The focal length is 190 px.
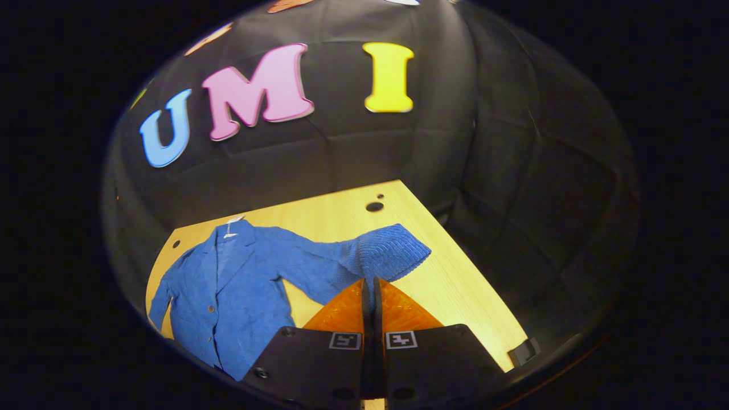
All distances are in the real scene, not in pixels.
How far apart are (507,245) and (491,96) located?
64.8 centimetres

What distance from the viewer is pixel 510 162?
477mm

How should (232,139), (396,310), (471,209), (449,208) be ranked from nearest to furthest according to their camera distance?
1. (396,310)
2. (232,139)
3. (471,209)
4. (449,208)

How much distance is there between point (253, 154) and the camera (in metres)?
0.489

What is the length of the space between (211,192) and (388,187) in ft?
2.313

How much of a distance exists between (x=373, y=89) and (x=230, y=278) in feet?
2.273

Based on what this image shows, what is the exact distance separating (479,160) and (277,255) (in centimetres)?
79.0

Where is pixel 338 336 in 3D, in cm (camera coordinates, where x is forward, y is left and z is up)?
(6.3, 1.3, -6.5)

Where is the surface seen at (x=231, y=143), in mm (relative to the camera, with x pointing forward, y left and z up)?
(440, 439, 243)

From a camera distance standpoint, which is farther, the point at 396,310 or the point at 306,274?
the point at 306,274

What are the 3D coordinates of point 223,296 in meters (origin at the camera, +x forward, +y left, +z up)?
(0.276, 0.328, -0.226)

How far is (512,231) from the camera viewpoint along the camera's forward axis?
1.694 ft

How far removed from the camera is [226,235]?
1.601ft

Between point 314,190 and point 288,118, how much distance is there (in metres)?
0.304

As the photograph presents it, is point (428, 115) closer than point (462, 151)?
Yes

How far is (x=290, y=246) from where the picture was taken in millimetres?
430

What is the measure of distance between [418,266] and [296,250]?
29.0 centimetres

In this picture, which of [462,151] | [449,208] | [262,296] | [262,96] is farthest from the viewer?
[449,208]

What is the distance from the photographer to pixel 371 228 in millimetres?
472

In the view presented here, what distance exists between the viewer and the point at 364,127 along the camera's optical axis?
51.4 cm

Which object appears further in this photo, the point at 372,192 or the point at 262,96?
the point at 372,192

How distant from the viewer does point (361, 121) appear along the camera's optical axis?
1.625ft

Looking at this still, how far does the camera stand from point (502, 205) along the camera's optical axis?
1.812 ft
